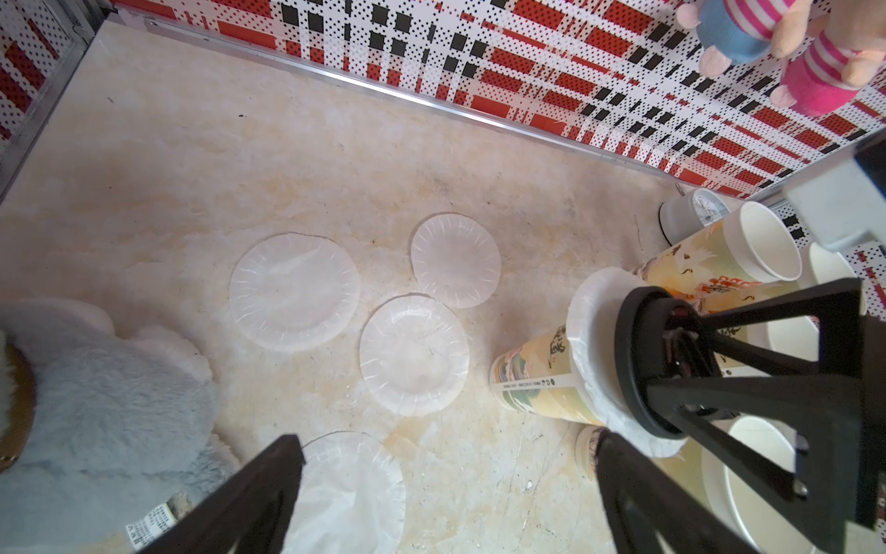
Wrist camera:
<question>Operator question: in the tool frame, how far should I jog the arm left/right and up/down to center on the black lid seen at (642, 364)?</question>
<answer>0.116 m right; 0.041 m down</answer>
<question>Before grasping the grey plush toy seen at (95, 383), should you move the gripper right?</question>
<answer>No</answer>
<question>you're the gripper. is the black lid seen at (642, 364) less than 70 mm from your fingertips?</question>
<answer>No</answer>
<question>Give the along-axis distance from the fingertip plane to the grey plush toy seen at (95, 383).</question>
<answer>~0.065 m</answer>
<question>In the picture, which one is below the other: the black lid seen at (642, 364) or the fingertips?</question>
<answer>The fingertips</answer>
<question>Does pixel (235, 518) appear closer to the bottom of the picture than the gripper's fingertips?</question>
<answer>Yes</answer>
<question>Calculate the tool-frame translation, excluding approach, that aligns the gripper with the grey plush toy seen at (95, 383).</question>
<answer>0.193 m left; 0.039 m down</answer>
